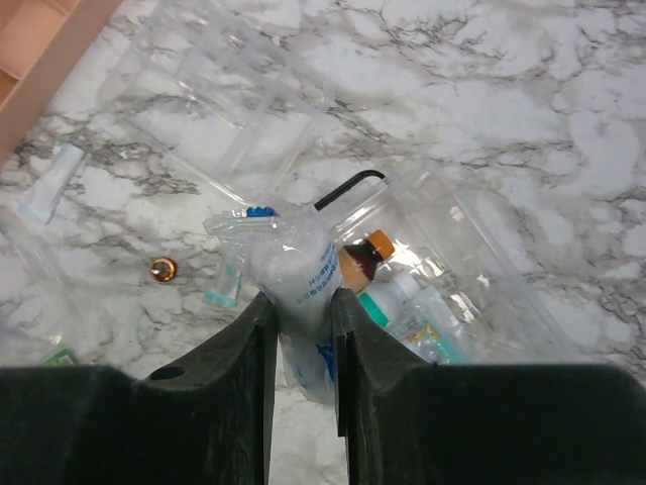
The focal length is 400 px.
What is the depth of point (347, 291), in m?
0.134
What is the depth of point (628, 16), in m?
0.439
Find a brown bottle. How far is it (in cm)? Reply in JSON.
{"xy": [359, 258], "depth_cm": 37.6}
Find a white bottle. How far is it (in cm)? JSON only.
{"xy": [382, 300], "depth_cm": 37.4}
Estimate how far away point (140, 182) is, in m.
0.418
